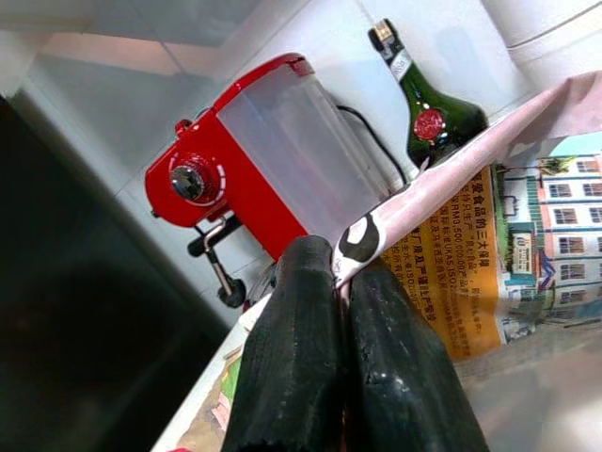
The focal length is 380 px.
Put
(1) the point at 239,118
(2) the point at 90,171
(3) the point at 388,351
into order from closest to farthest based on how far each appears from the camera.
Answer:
(3) the point at 388,351 → (1) the point at 239,118 → (2) the point at 90,171

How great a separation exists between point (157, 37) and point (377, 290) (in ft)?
2.248

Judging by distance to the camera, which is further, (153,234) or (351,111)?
(153,234)

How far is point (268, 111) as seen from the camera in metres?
0.406

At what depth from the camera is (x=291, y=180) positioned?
16.57 inches

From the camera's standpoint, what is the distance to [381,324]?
6.3cm

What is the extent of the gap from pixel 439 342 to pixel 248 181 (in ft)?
1.249

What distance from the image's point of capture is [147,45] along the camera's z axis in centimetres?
63.3

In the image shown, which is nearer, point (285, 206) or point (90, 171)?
point (285, 206)

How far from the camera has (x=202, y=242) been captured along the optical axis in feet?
1.905

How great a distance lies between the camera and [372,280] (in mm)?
72

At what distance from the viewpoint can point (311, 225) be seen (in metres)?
0.430

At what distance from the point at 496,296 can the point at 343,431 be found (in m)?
0.069

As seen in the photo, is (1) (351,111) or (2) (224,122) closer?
(2) (224,122)

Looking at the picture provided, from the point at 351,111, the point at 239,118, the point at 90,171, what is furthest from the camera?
the point at 90,171

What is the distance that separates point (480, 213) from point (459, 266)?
0.63 inches

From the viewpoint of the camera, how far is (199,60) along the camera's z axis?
2.018ft

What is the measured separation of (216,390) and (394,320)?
1.535ft

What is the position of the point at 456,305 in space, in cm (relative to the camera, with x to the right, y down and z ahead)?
(4.5, 2.4, 10.8)

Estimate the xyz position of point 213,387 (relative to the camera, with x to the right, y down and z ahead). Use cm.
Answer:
(-11.4, 21.5, 48.5)

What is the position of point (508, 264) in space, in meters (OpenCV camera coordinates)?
(0.059, 0.012, 0.105)

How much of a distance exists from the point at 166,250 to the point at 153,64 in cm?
38.2

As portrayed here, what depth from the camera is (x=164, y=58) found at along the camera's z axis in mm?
634
